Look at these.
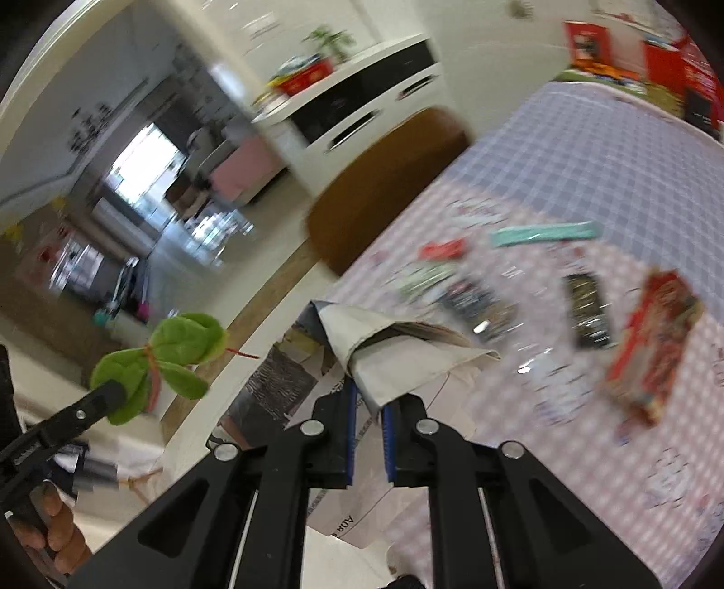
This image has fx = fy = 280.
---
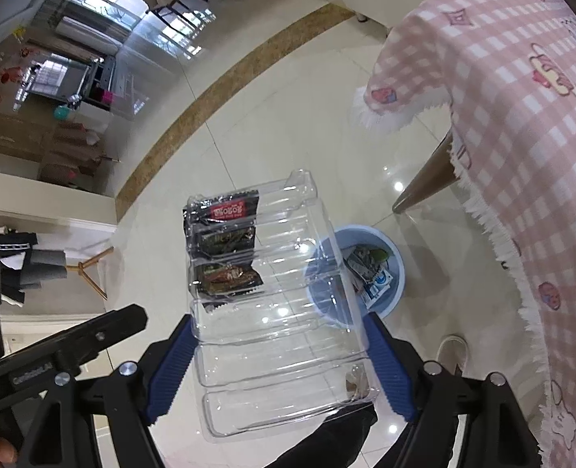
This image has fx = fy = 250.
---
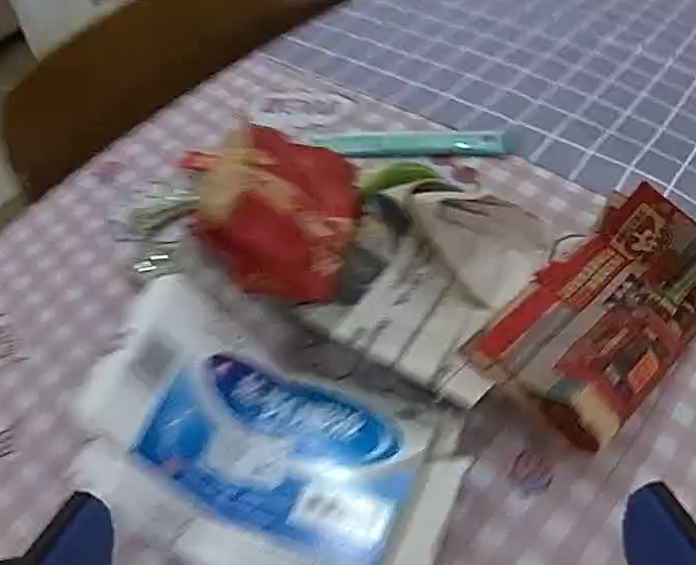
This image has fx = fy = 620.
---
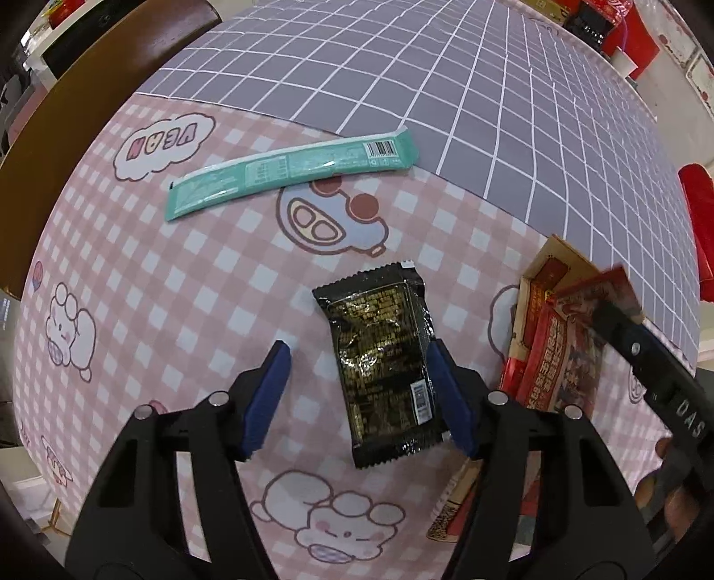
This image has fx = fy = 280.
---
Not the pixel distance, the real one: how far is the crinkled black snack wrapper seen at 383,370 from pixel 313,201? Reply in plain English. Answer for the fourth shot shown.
Somewhere around 94 mm.
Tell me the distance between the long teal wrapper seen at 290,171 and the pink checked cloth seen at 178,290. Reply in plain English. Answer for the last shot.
Looks like 90 mm.
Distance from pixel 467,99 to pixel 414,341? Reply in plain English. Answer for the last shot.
Approximately 192 mm.
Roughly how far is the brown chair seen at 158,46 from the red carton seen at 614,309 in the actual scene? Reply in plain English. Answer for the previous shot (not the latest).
I get 490 mm.
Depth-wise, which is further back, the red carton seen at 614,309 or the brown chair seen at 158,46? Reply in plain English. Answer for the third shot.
Looks like the brown chair.
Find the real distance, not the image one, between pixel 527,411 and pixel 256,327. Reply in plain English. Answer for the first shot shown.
It's about 1593 mm.
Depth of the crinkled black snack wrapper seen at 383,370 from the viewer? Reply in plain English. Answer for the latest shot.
Its depth is about 120 mm.
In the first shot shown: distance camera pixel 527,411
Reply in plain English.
Looks like 229 mm.
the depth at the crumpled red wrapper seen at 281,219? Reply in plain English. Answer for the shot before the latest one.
Approximately 310 mm.
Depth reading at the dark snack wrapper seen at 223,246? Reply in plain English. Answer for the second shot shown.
Around 141 mm.
